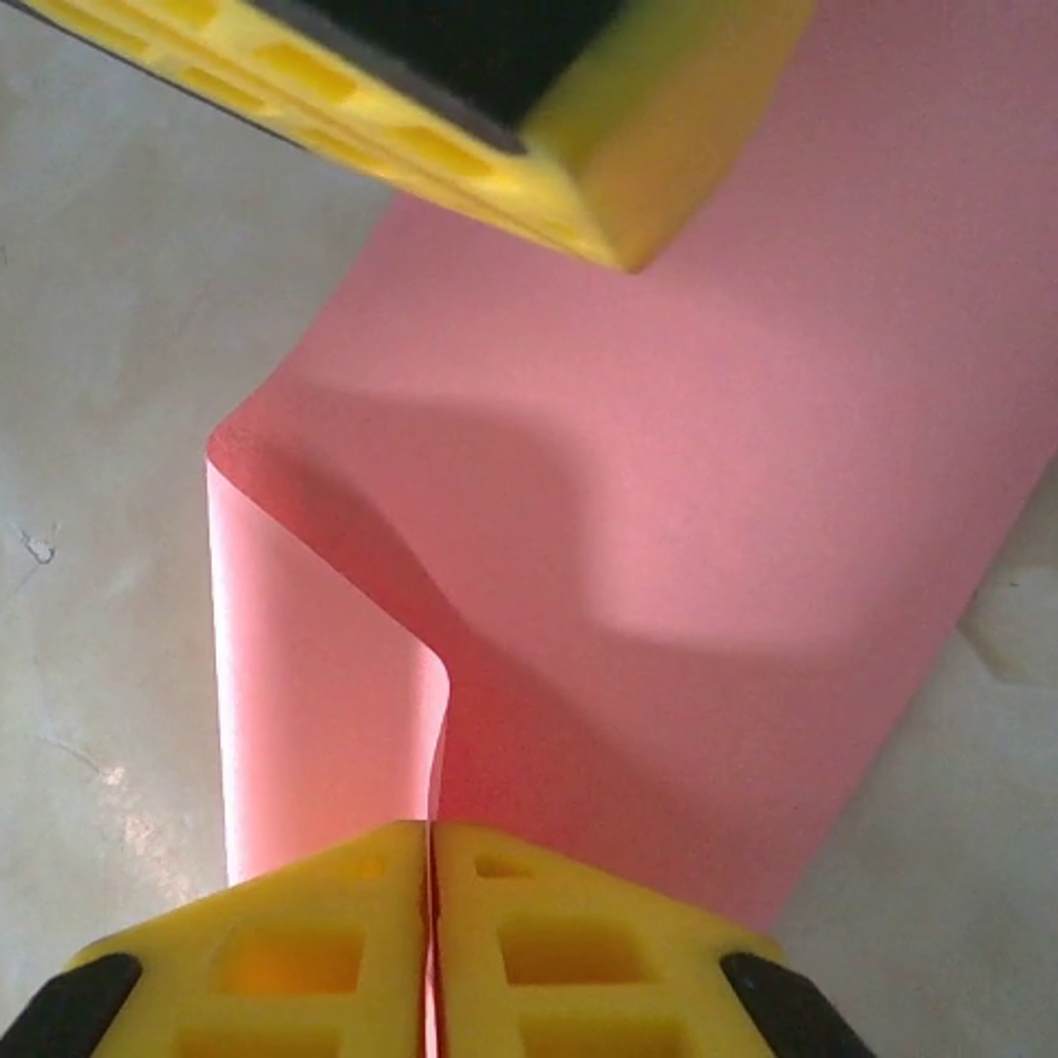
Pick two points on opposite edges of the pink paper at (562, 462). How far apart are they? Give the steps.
Actual span ≈ 11.2 cm
Opposite edges: (212, 462), (1043, 462)
Span in pixels = 1043 - 212 = 831 px
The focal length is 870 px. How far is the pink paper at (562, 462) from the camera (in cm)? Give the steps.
Depth = focal length · actual span / span in pixels = 870 · 11.2 / 831 = 11.7 cm
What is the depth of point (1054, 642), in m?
0.100
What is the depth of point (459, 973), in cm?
6.2
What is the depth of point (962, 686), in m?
0.101
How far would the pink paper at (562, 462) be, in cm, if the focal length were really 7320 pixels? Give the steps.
Depth = focal length · actual span / span in pixels = 7320 · 11.2 / 831 = 98.7 cm
